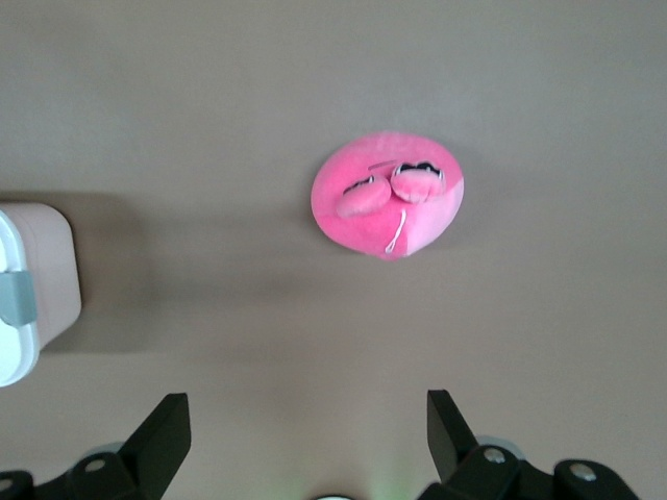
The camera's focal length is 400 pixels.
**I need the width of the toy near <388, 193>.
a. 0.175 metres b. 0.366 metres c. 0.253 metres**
a

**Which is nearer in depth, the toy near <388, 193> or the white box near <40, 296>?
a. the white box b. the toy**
b

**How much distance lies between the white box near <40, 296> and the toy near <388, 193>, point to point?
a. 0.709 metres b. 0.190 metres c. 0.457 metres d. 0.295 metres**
c

